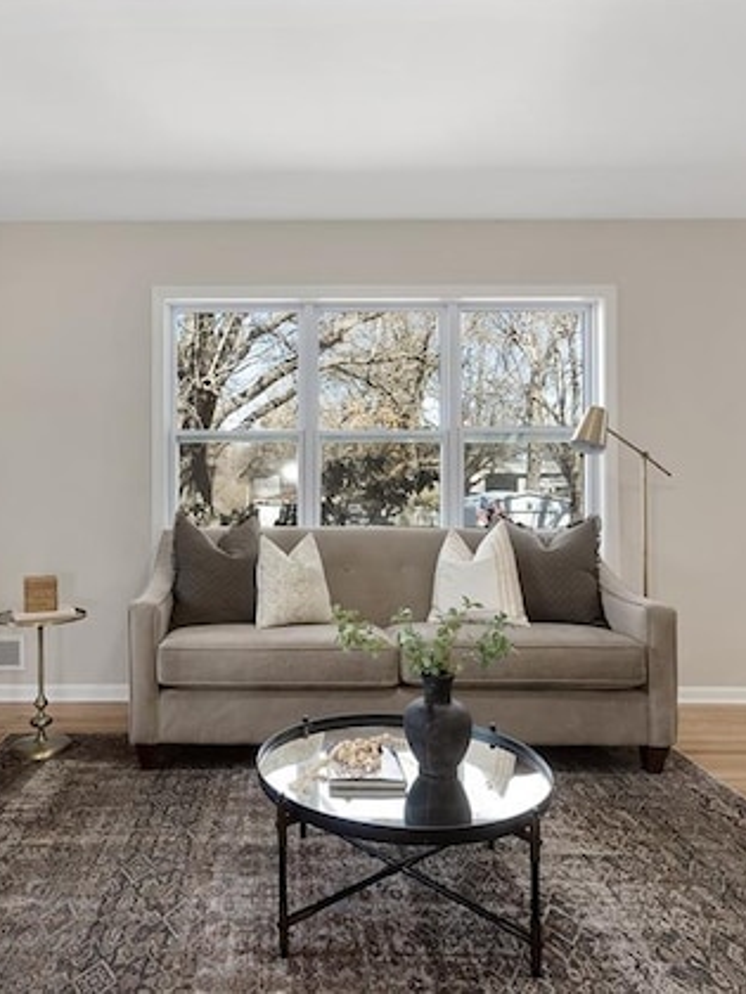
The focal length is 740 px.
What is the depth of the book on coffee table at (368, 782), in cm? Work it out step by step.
Endpoints: (327, 783), (406, 779)
Actual size ≈ 20.7 cm
Size in pixels = √((406 - 327)² + (783 - 779)²) = 79 px
Distance = focal length × actual size / size in pixels = 740 × 20.7 / 79 = 193.9 cm
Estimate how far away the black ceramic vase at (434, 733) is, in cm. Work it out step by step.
Endpoints: (439, 673), (439, 779)
Actual size ≈ 27.5 cm
Size in pixels = 779 - 673 = 106 px
Distance = focal length × actual size / size in pixels = 740 × 27.5 / 106 = 192.0 cm
